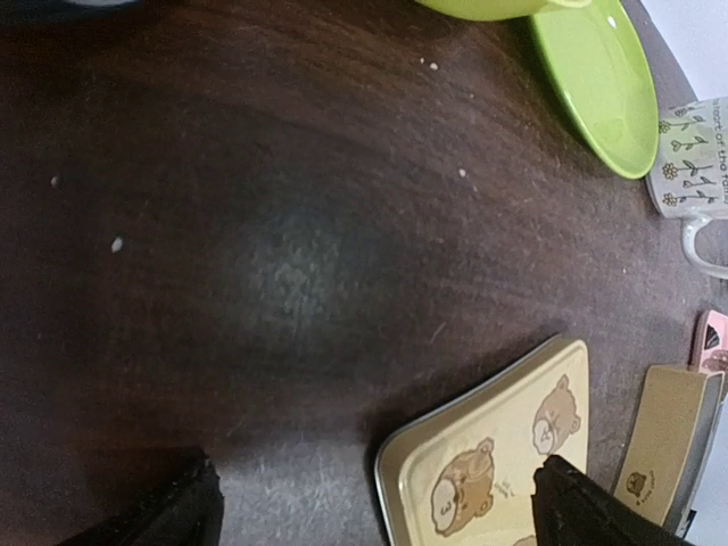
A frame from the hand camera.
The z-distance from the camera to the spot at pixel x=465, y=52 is 13.3 cm.
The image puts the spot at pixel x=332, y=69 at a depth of 10.7 cm.
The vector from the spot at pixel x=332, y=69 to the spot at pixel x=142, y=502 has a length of 12.8 cm.
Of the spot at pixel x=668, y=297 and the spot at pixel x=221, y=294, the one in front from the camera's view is the spot at pixel x=221, y=294.
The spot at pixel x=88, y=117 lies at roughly 7.4 cm from the camera.
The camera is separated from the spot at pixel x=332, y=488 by 11.5 cm.
